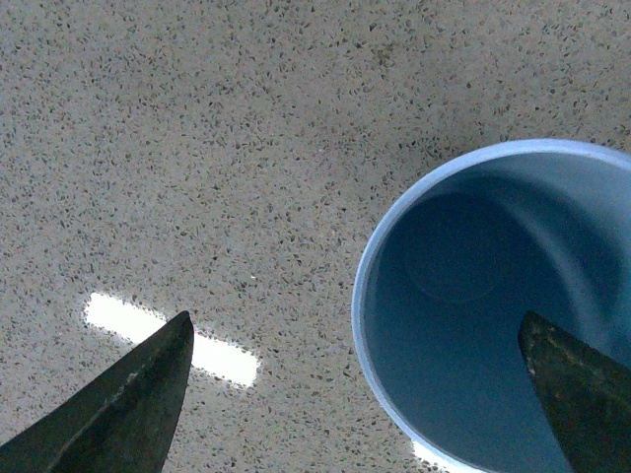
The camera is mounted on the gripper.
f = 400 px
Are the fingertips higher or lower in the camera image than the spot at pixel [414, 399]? Higher
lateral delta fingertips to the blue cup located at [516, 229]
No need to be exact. Right 0.08 metres
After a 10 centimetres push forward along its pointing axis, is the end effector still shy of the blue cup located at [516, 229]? Nope
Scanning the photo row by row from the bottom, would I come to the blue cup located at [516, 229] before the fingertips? Nope
